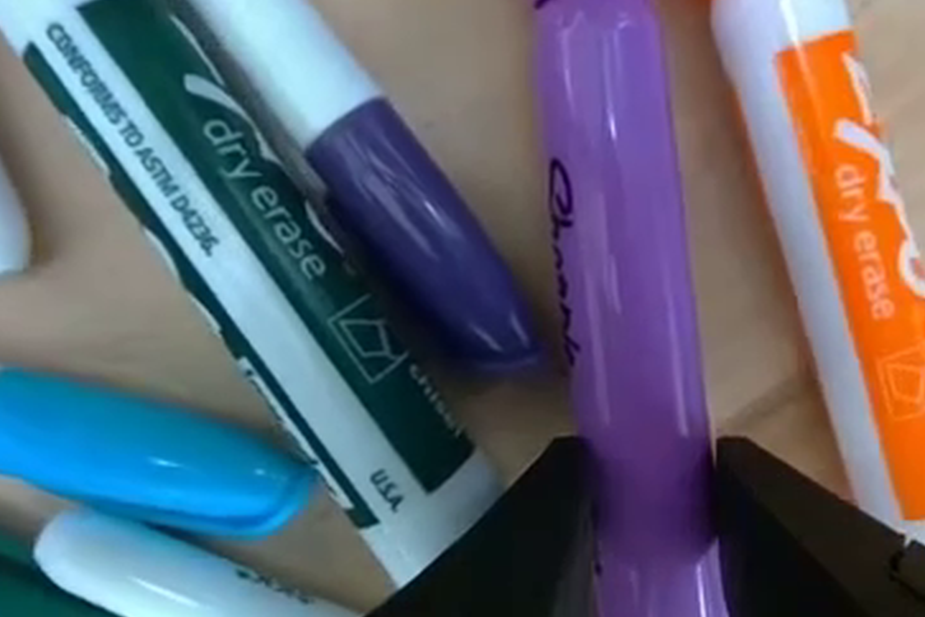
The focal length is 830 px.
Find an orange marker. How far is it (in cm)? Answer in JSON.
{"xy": [849, 271], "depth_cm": 10.0}
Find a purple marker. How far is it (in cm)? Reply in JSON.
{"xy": [628, 439], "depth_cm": 9.5}
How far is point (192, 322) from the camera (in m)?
0.102
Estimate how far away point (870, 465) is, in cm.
10.5
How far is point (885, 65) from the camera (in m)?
0.116
